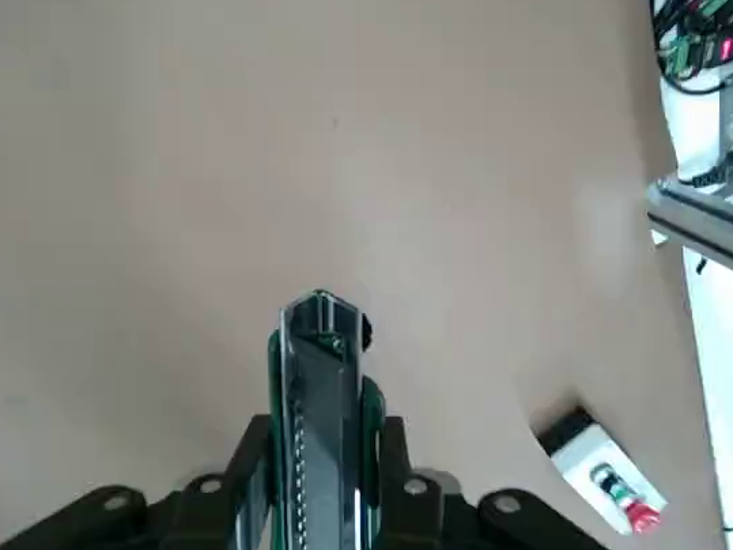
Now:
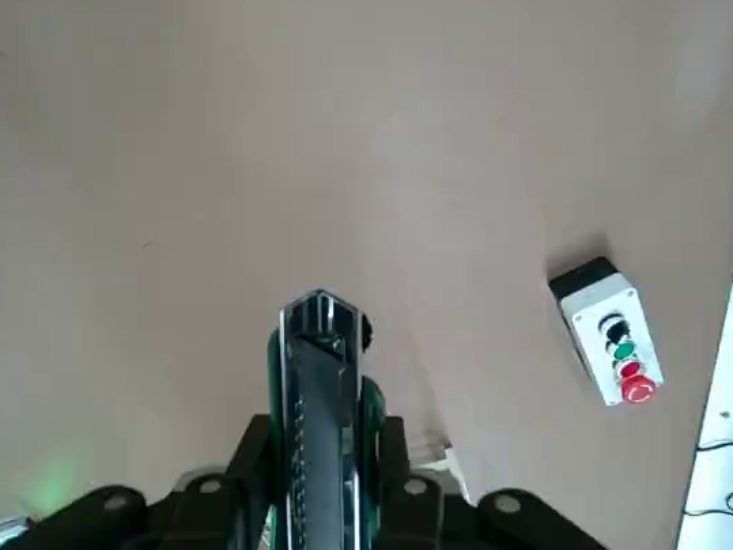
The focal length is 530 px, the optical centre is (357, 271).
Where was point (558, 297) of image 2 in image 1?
[547, 452]
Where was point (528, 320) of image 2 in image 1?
[528, 471]
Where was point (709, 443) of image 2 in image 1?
out of view
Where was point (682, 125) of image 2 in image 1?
[614, 293]
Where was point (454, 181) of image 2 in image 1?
[430, 387]
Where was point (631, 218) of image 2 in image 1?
[594, 370]
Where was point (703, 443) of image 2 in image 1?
[729, 524]
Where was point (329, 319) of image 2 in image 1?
moved
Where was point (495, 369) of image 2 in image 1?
hidden
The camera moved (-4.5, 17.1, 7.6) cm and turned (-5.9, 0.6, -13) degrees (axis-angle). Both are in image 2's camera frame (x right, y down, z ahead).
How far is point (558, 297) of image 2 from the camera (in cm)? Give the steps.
In image 1: (547, 452)
Lens distortion: small
With the camera's turn undone = (547, 452) rotated by (5.9, -0.6, 13) degrees = (497, 429)
Parallax in y = 429 - 297 = 132 px
Pixels from centre = 429 - 271 = 158 px
Depth = (focal length * move down - pixels from centre * move ahead) / parallax = (530 * 17.1 - 158 * 7.6) / 132 = (9063 - 1200.8) / 132 = 7862.2 / 132 = 59.6 cm
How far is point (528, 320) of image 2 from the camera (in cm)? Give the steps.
In image 1: (528, 471)
Lens distortion: small
With the camera's turn undone = (528, 471) rotated by (5.9, -0.6, 13) degrees = (475, 442)
Parallax in y = 442 - 320 = 122 px
Pixels from centre = 442 - 271 = 171 px
Depth = (focal length * move down - pixels from centre * move ahead) / parallax = (530 * 17.1 - 171 * 7.6) / 122 = (9063 - 1299.6) / 122 = 7763.4 / 122 = 63.6 cm
